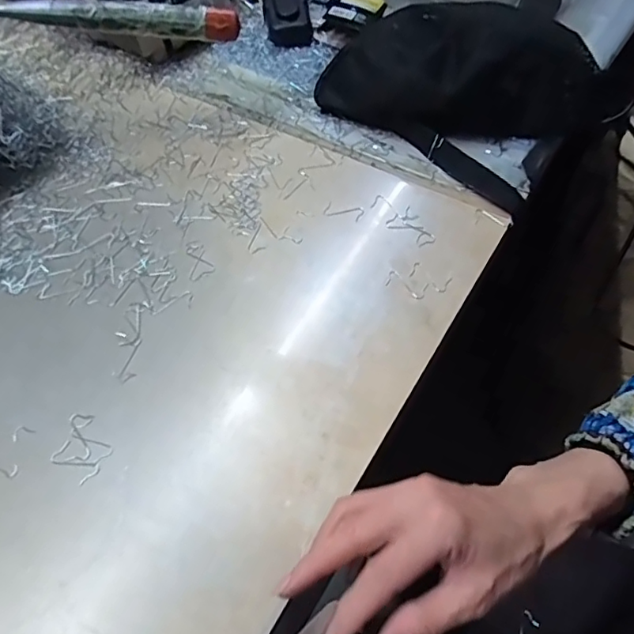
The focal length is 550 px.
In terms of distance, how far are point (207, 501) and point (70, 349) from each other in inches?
6.76

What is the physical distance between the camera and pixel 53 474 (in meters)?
0.39

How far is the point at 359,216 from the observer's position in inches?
19.27

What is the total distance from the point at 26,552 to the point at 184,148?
377 millimetres

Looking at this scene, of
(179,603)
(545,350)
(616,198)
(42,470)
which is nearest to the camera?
(179,603)

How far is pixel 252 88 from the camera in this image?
23.58 inches

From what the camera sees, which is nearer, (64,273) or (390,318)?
(390,318)

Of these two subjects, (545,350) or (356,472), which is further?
(545,350)

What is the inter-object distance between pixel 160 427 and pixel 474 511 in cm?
22.9

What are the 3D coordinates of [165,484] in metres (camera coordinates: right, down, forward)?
(-0.101, 0.113, 0.379)

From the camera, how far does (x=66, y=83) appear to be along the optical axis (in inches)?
24.84

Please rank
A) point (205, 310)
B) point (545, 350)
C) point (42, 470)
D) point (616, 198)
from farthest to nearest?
point (545, 350) → point (616, 198) → point (205, 310) → point (42, 470)

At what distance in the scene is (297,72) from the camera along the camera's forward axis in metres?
0.61

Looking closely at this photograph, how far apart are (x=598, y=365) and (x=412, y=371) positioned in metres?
0.52

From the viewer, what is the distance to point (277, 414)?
0.40 meters

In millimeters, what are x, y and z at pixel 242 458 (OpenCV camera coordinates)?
(-51, 98, 382)

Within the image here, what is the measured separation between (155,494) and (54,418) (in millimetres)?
101

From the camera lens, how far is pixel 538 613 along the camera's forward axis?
18.71 inches

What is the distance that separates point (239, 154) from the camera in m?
0.55

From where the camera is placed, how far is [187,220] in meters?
0.51

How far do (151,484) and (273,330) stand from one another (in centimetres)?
14.1

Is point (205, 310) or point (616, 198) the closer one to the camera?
point (205, 310)

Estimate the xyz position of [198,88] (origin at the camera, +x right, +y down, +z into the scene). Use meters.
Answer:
(-0.128, -0.249, 0.608)
